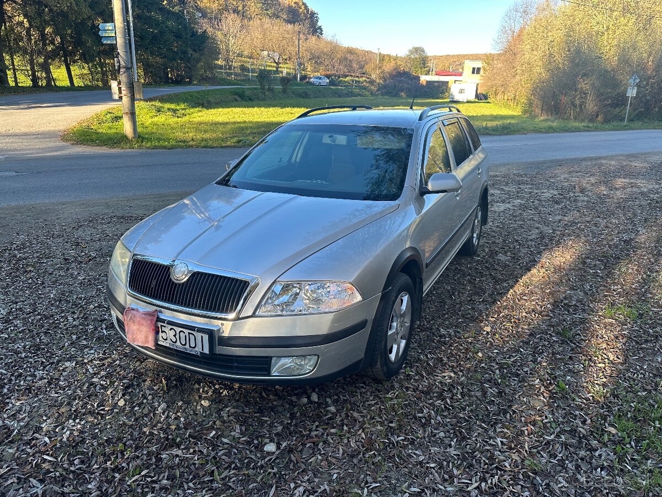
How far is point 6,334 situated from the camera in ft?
12.5

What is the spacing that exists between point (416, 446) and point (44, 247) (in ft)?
16.7

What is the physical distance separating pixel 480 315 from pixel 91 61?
40821 millimetres

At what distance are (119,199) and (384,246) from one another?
21.8ft

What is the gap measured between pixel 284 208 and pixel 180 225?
0.73 m

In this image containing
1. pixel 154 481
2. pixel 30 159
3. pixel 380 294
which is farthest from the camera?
pixel 30 159

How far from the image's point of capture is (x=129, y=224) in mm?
6801

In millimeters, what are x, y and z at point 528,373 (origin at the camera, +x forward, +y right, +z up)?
(3508, 1432, -907)

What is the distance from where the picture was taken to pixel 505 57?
4762 centimetres

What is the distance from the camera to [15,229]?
6500mm

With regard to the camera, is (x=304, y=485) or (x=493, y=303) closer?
(x=304, y=485)

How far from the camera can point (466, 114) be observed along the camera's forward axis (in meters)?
36.4

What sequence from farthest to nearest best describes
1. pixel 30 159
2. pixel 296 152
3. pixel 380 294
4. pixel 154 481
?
1. pixel 30 159
2. pixel 296 152
3. pixel 380 294
4. pixel 154 481

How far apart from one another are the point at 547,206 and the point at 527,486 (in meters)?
7.03

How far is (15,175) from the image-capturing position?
10000 mm

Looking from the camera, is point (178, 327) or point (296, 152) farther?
point (296, 152)

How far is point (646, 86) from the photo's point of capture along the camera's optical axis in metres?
32.7

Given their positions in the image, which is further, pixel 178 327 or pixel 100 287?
pixel 100 287

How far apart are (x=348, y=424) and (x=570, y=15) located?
125 feet

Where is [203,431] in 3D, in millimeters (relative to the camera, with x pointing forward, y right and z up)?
(2859, -756, -1079)

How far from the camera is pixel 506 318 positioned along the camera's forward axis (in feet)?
14.4

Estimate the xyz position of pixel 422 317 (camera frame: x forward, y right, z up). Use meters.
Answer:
(4.32, 0.82, -0.62)

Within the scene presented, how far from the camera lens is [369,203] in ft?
11.7
